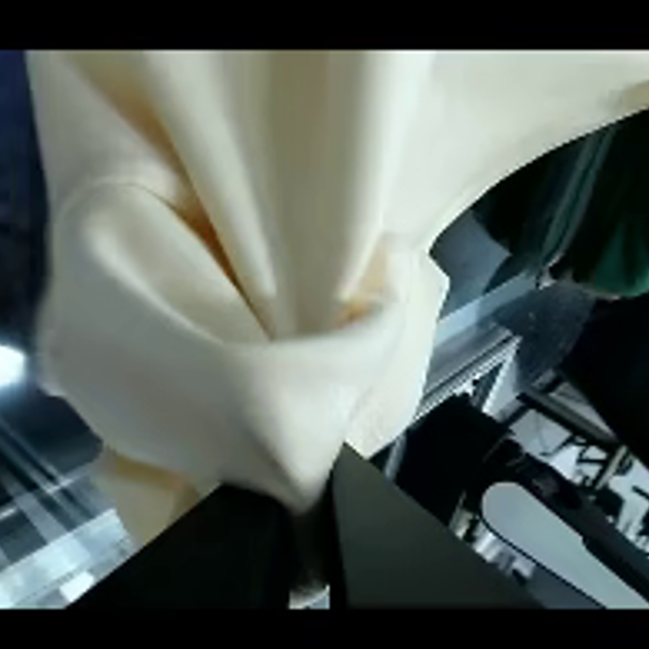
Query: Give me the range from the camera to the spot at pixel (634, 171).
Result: around 743 millimeters
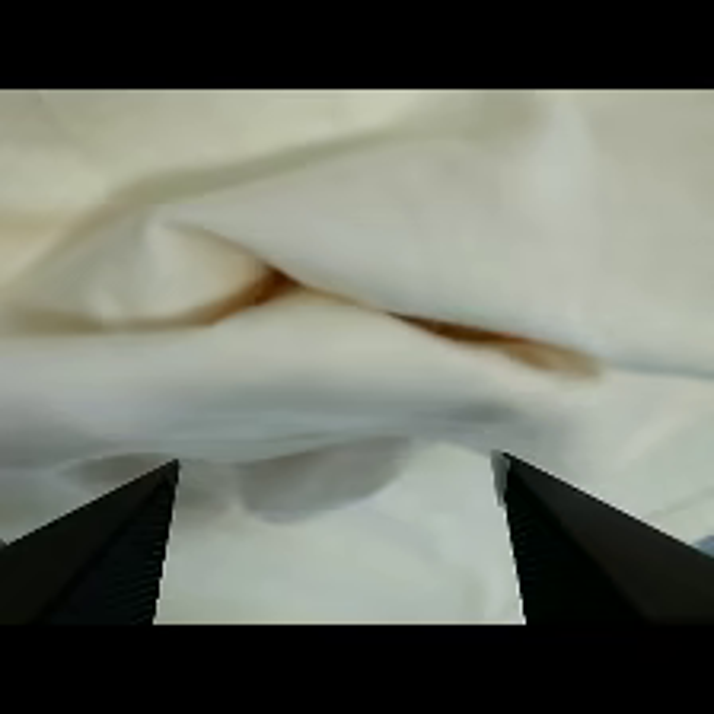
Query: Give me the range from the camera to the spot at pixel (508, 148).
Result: around 173 millimeters
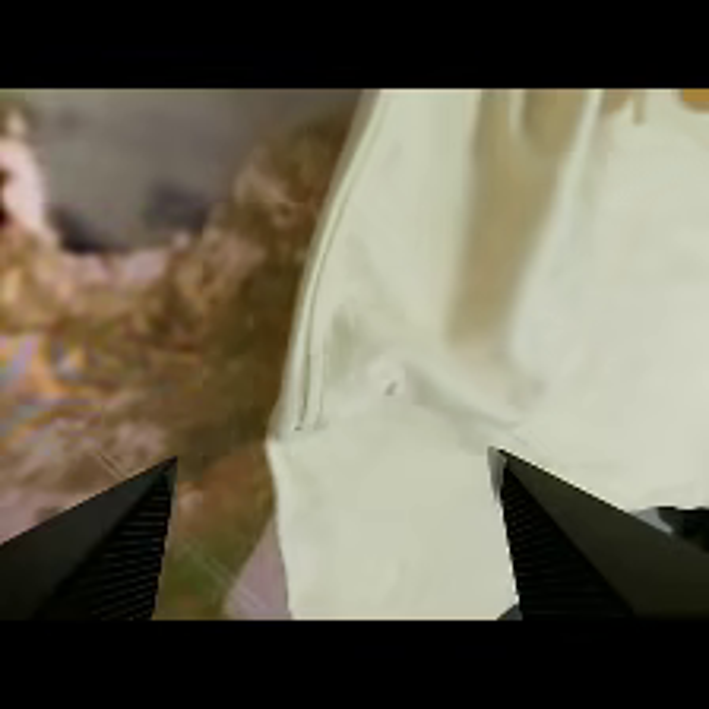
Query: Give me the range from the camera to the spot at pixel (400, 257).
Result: around 259 millimeters
